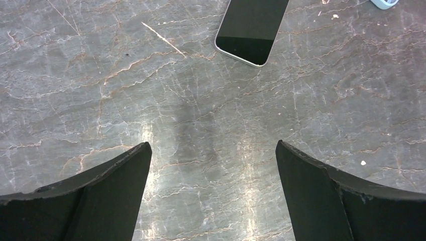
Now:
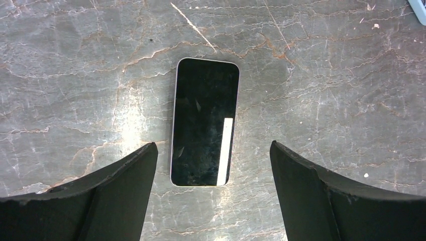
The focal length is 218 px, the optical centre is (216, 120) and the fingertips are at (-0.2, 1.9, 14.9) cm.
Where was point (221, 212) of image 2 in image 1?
[211, 214]
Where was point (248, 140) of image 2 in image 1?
[228, 136]
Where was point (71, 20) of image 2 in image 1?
[59, 47]
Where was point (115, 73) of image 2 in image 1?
[98, 86]
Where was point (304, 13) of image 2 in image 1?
[262, 14]
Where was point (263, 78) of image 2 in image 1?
[234, 75]
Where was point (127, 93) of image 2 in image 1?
[109, 103]
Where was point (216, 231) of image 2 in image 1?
[209, 236]
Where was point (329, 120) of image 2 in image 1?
[308, 108]
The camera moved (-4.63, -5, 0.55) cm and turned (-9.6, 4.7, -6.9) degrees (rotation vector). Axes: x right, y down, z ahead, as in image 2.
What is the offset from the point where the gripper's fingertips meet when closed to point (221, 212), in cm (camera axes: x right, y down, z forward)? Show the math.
Same point in image 1: (211, 214)
Lens distortion: small
Corrected for the turn = (211, 214) rotated by (9.6, -4.7, 6.9) degrees = (185, 172)
Shift in y = 172 − 212 = -40 px
Pixels from centre = 172 − 120 = 52 px
Depth = (focal length × move down − pixels from centre × move ahead) / shift = (218 × (-5) − 52 × 0.55) / (-40) = (-1090 − 28.6) / (-40) = -1118.6 / (-40) = 28.0 cm
Right of the camera = (x − centre x) × depth / focal length = (221 − 216) × 28.0 / 218 = 0.6 cm
Down from the camera = (y − centre y) × depth / focal length = (212 − 120) × 28.0 / 218 = 11.8 cm
From the fingertips = (right, down, depth) − fingertips = (0.6, 11.8, 28.0) − (-0.2, 1.9, 14.9) = (0.8, 9.9, 13.1) cm
Between the fingers? no
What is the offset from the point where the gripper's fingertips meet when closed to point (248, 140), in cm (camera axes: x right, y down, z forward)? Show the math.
Same point in image 1: (228, 136)
Lens distortion: small
Corrected for the turn = (228, 136) rotated by (9.6, -4.7, 6.9) degrees = (210, 100)
Shift in y = 100 − 140 = -40 px
Pixels from centre = 100 − 120 = -20 px
Depth = (focal length × move down − pixels from centre × move ahead) / shift = (218 × (-5) − (-20) × 0.55) / (-40) = (-1090 − (-11)) / (-40) = -1079 / (-40) = 27.0 cm
Right of the camera = (x − centre x) × depth / focal length = (248 − 216) × 27.0 / 218 = 4.0 cm
Down from the camera = (y − centre y) × depth / focal length = (140 − 120) × 27.0 / 218 = 2.5 cm
From the fingertips = (right, down, depth) − fingertips = (4.0, 2.5, 27.0) − (-0.2, 1.9, 14.9) = (4.2, 0.6, 12.1) cm
Between the fingers? no
